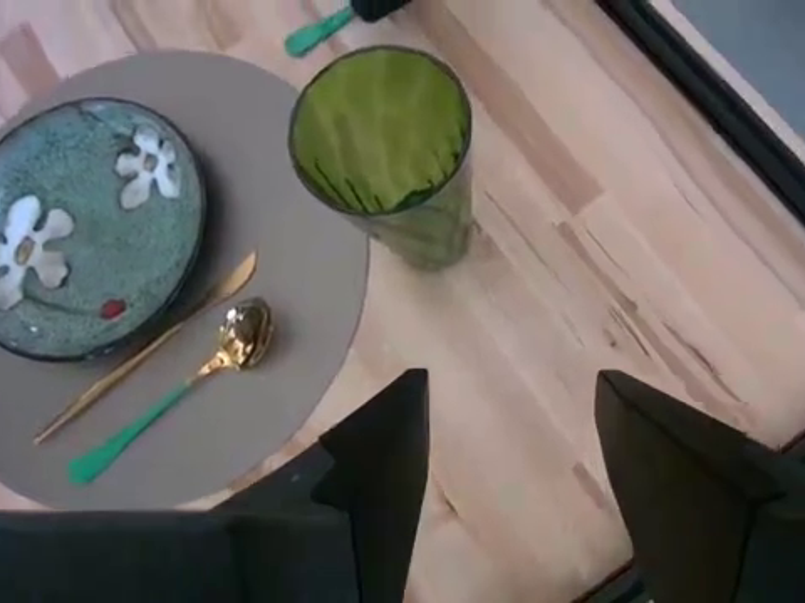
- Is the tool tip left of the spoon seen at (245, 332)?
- no
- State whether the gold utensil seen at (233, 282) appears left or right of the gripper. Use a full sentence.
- To bring the tool in line with the gold utensil seen at (233, 282), nudge it left.
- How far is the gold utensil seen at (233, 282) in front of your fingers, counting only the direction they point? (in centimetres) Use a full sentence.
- Measured along the approach axis, the fingertips are short of the gold utensil seen at (233, 282) by 30.7 cm.
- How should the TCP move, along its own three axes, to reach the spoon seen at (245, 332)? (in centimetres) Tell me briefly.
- It's 17.1 cm left, 10.1 cm down and 26.2 cm forward.
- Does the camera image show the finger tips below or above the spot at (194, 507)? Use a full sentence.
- The finger tips appear above the spot at (194, 507) in the camera image.
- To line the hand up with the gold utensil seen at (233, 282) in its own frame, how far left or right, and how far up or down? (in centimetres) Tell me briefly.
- It's 19.5 cm left and 7.8 cm down.
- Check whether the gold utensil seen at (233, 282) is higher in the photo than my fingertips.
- Yes.
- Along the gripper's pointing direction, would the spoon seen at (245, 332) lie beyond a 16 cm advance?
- yes
